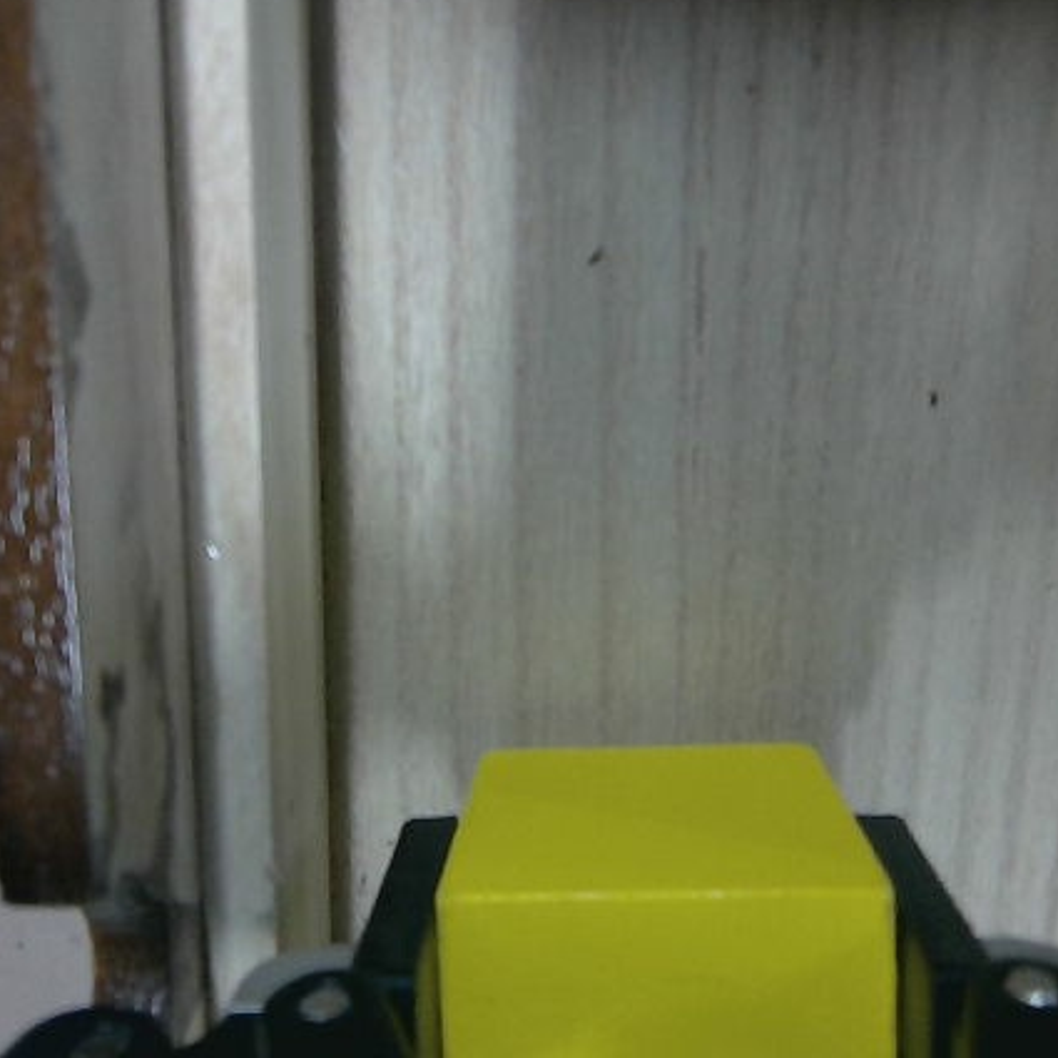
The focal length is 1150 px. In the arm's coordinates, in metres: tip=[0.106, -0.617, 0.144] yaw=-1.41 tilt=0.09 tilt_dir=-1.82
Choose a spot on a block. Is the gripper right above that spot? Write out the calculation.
Block: pixel (650, 884)
Where the gripper would land: (648, 879)
Gap right in the image ≈ -0.004 m
Gap up in the image ≈ 0.014 m
Image right, in the arm's axes = (cos(yaw), sin(yaw)) = (cos(-1.41), sin(-1.41)) = (0.160, -0.987)
Image up, in the arm's axes = (-sin(yaw), cos(yaw)) = (0.987, 0.160)
Move = gap right × image right + gap up × image up = -0.004 × (0.160, -0.987) + 0.014 × (0.987, 0.160) = (0.013, 0.006) m
Goal = tip + move = (0.106, -0.617) + (0.013, 0.006) = (0.119, -0.611) m
Distance to move = √(0.013² + 0.006²) = 0.014 m
Lined up (within 0.02 m)? 0.014 < 0.02, so yes
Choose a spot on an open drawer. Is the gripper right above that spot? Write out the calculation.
Open drawer: pixel (750, 362)
Where the gripper would land: (648, 879)
Gap right in the image ≈ 0.018 m
Gap up in the image ≈ 0.070 m
Image right, in the arm's axes = (cos(yaw), sin(yaw)) = (cos(-1.41), sin(-1.41)) = (0.160, -0.987)
Image up, in the arm's axes = (-sin(yaw), cos(yaw)) = (0.987, 0.160)
Move = gap right × image right + gap up × image up = 0.018 × (0.160, -0.987) + 0.070 × (0.987, 0.160) = (0.072, -0.007) m
Goal = tip + move = (0.106, -0.617) + (0.072, -0.007) = (0.178, -0.624) m
Distance to move = √(0.072² + (-0.007)²) = 0.072 m
Lined up (within 0.02 m)? 0.072 ≥ 0.02, so no
